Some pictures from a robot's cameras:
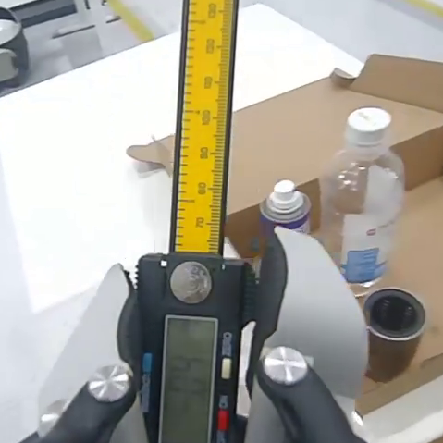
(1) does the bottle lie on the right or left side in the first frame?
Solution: right
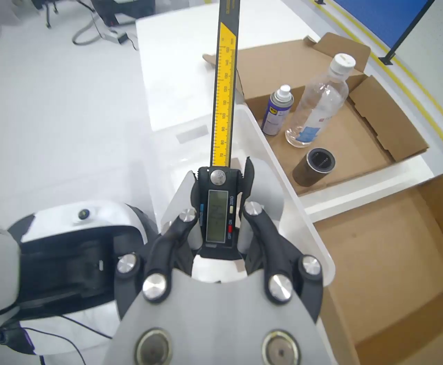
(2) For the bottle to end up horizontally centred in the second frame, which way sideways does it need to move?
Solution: left
